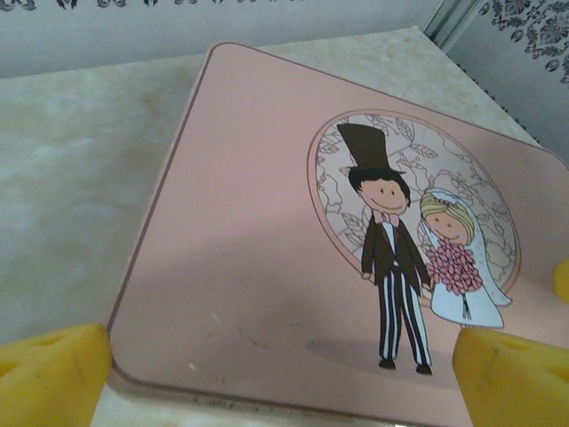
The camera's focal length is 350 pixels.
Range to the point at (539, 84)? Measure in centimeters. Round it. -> Approx. 45 centimeters.
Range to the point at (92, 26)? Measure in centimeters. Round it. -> Approx. 26 centimeters.
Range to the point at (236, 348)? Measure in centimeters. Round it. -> Approx. 11 centimeters.
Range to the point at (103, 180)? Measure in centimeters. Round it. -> Approx. 22 centimeters.
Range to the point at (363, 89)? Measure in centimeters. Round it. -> Approx. 20 centimeters.
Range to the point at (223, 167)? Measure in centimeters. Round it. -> Approx. 15 centimeters.
